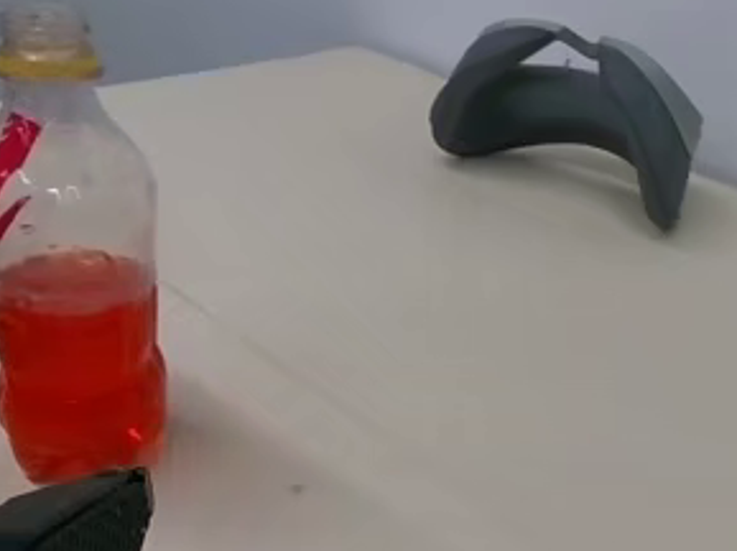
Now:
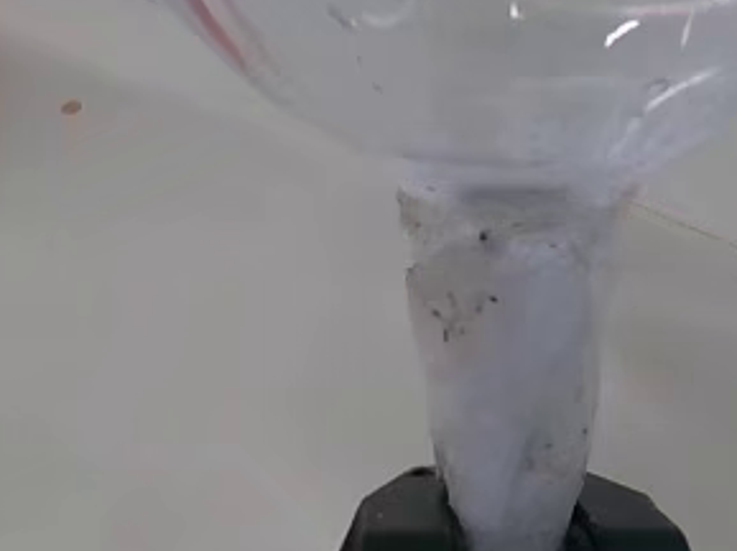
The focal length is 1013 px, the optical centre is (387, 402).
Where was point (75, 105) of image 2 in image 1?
[300, 487]
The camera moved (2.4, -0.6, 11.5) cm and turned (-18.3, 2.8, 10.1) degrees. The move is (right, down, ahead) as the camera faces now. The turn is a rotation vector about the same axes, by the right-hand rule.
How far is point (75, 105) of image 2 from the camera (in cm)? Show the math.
In image 1: (300, 487)
Lens distortion: small
Without the rotation = (300, 487) rotated by (18.3, -2.8, -10.1) degrees = (235, 179)
Disparity in x = 235 - 75 = 160 px
Pixels from centre = 235 - 387 = -152 px
Depth = (focal length * move right - pixels from centre * move ahead) / disparity = (1013 * 2.4 - (-152) * 11.5) / 160 = (2431.2 - (-1748)) / 160 = 4179.2 / 160 = 26.1 cm
